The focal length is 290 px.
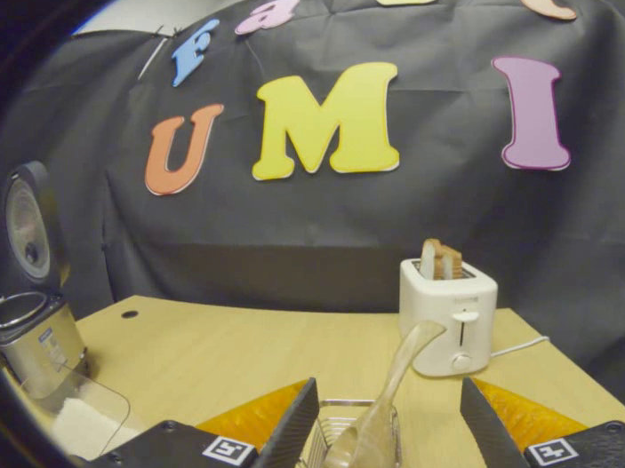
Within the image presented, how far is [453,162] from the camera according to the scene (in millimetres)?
521

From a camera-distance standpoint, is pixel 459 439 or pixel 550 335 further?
pixel 550 335

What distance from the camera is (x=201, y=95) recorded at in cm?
79.4

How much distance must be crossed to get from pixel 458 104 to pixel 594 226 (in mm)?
416

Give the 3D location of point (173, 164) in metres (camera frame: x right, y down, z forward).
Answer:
(-0.440, -0.253, 0.819)

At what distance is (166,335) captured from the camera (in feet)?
1.83

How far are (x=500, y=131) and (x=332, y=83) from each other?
394 mm

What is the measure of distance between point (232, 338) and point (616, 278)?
2.776 feet

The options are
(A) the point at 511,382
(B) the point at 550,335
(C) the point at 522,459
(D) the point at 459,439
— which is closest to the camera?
(C) the point at 522,459

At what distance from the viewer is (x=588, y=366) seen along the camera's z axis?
397 millimetres

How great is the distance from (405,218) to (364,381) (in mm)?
366

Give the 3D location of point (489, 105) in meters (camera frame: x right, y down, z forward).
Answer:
(0.335, -0.324, 0.477)

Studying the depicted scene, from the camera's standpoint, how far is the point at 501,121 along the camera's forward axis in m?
0.47

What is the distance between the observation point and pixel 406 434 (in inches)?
9.11

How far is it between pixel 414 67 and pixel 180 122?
2.302 feet

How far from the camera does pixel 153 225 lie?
2.800ft

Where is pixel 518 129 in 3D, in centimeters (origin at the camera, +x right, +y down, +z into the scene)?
(38.9, -26.5, 45.5)

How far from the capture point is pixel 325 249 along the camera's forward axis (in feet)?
2.09

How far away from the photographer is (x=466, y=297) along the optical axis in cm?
32.9

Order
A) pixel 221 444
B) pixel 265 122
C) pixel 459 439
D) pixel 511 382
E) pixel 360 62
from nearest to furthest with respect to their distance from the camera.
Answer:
pixel 221 444 < pixel 459 439 < pixel 511 382 < pixel 360 62 < pixel 265 122

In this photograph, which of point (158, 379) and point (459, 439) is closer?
point (459, 439)

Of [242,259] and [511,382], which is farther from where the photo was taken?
[242,259]

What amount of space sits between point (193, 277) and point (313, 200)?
44.2cm
